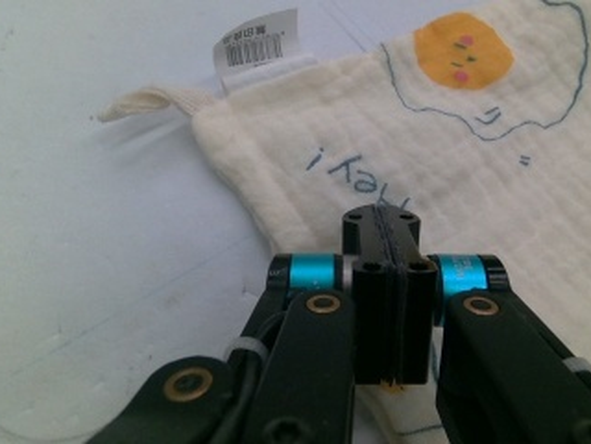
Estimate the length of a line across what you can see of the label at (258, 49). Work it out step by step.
Real size ≈ 2.9 cm
Edges: (215, 64), (297, 37)
Size in pixels = √((297 − 215)² + (64 − 37)²) = 86 px
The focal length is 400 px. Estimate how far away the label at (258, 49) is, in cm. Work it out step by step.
Depth = focal length × real size / size in pixels = 400 × 2.9 / 86 = 13.5 cm
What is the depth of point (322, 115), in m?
0.134
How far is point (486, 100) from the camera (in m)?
0.140
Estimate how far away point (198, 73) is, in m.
0.139
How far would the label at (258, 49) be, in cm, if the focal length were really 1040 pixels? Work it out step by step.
Depth = focal length × real size / size in pixels = 1040 × 2.9 / 86 = 35.1 cm
